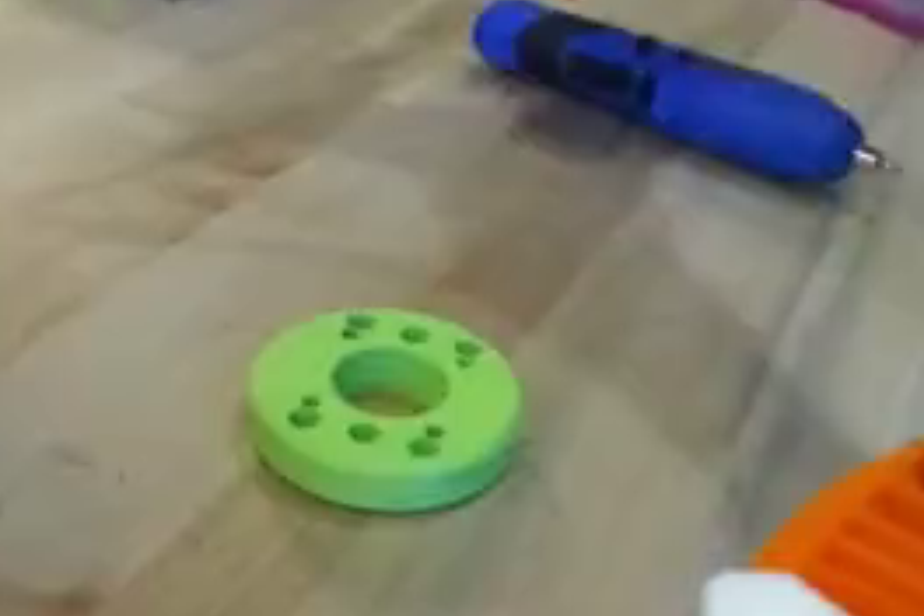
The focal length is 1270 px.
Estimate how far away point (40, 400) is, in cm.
40.8
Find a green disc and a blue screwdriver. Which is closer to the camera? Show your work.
Green disc: pixel (383, 390), depth ≈ 43.8 cm
Blue screwdriver: pixel (733, 110), depth ≈ 62.0 cm
Compare the depths: 43.8 < 62.0
Closer to the camera: green disc
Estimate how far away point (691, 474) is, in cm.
44.6
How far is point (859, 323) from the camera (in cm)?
55.3
